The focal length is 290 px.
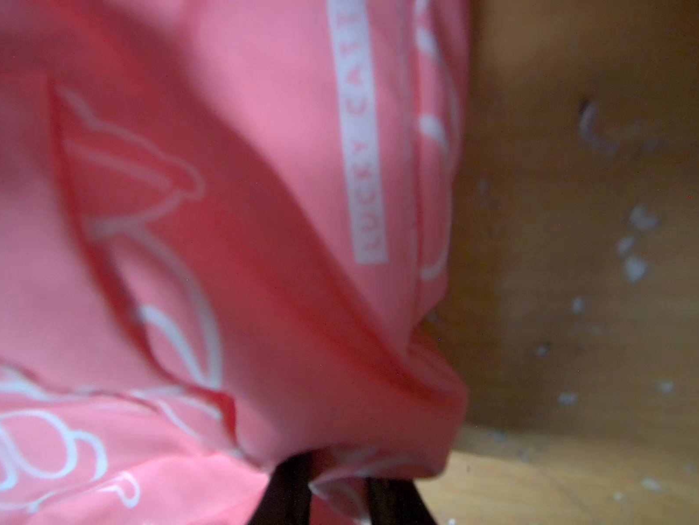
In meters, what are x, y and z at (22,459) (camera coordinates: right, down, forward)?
(-0.102, 0.057, 0.083)

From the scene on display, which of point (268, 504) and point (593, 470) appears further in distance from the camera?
point (593, 470)

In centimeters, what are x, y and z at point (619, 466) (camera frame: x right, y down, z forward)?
(7.6, 5.4, 9.0)

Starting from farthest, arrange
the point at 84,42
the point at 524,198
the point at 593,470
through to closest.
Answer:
the point at 593,470 > the point at 524,198 > the point at 84,42

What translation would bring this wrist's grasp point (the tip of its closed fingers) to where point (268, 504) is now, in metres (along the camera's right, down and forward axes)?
(-0.010, -0.003, -0.035)

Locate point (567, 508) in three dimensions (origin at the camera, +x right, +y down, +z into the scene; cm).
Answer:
(6.8, 7.2, 9.8)

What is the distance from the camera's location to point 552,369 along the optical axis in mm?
83

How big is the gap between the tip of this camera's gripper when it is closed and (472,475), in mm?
49

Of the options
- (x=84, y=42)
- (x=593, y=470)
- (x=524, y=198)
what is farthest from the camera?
(x=593, y=470)

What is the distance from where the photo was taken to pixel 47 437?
8.0 centimetres

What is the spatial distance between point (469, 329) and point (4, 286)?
10.8cm

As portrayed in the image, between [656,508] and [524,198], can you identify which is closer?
[524,198]

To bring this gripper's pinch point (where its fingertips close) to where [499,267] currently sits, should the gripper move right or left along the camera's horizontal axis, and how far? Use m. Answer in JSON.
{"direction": "right", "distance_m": 0.044}

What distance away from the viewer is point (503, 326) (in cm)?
8.1

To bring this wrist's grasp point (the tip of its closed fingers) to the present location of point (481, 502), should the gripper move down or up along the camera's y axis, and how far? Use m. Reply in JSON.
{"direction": "down", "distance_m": 0.025}

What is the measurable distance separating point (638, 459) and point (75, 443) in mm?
163

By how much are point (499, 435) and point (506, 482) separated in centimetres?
1.8

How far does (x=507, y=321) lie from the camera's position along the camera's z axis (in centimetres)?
8.0

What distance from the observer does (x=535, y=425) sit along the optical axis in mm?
89

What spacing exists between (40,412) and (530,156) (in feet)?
0.46

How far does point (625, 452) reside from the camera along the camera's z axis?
88mm

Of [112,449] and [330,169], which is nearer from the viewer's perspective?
[330,169]

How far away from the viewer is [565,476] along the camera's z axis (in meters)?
0.09

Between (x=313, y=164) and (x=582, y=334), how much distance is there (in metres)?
0.08

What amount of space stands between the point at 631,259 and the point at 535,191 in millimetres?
26

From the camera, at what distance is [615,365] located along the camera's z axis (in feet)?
0.26

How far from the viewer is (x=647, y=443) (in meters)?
0.09
